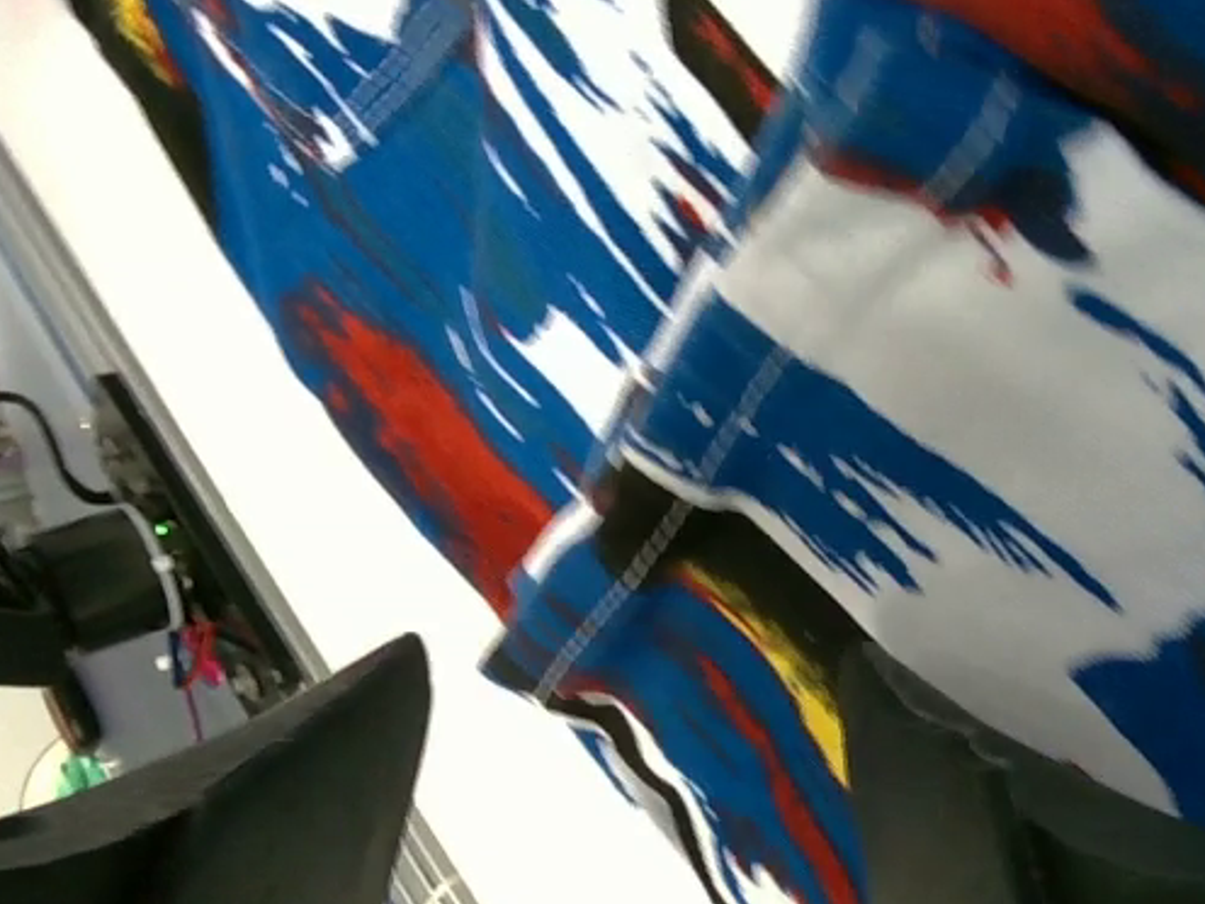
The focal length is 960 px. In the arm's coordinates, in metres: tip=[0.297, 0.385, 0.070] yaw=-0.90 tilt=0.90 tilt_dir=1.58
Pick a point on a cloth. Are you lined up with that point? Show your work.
Cloth: at (1026, 375)
Spot straight below the gripper: (739, 616)
Gap right in the image ≈ 0.046 m
Gap up in the image ≈ 0.049 m
Image right, in the arm's axes = (cos(yaw), sin(yaw)) = (cos(-0.90), sin(-0.90)) = (0.622, -0.783)
Image up, in the arm's axes = (-sin(yaw), cos(yaw)) = (0.783, 0.622)
Move = gap right × image right + gap up × image up = 0.046 × (0.622, -0.783) + 0.049 × (0.783, 0.622) = (0.067, -0.006) m
Goal = tip + move = (0.297, 0.385) + (0.067, -0.006) = (0.364, 0.379) m
Distance to move = √(0.067² + (-0.006)²) = 0.067 m
Lined up (within 0.02 m)? 0.067 ≥ 0.02, so no
